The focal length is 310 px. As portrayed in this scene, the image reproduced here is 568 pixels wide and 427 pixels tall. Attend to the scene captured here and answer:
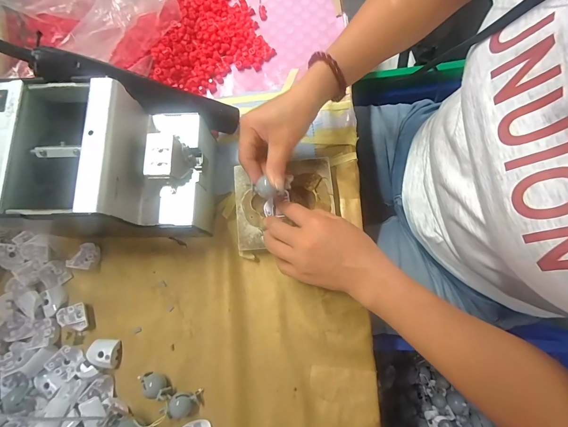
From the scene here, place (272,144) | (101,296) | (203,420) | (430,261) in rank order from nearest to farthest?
(272,144)
(203,420)
(101,296)
(430,261)

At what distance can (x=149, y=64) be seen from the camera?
0.423 m

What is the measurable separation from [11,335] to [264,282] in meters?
0.318

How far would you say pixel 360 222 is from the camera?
0.380m

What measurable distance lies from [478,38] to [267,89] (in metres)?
0.265

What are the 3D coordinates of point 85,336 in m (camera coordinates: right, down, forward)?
(-0.244, 0.151, 0.382)

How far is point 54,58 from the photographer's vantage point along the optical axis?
0.952 feet

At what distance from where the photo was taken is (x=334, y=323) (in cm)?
35.8

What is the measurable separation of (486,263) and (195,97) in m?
0.357

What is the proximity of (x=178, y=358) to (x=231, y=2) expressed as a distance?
19.36 inches

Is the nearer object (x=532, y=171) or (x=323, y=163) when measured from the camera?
(x=532, y=171)

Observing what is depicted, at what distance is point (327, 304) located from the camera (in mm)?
362

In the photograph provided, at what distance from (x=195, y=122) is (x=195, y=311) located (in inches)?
8.59

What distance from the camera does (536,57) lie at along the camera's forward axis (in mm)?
179

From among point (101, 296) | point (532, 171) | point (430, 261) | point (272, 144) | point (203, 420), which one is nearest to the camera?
point (532, 171)

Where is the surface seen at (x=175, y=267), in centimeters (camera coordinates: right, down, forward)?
(-13.4, 6.7, 38.5)

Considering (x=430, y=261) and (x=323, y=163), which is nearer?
(x=323, y=163)

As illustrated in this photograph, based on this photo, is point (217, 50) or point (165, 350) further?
point (217, 50)

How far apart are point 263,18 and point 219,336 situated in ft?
1.433

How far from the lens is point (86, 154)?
0.265 meters

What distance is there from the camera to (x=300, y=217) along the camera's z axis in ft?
0.996

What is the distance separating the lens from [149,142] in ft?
1.007

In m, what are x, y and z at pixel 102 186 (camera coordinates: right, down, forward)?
(-0.154, -0.023, 0.263)
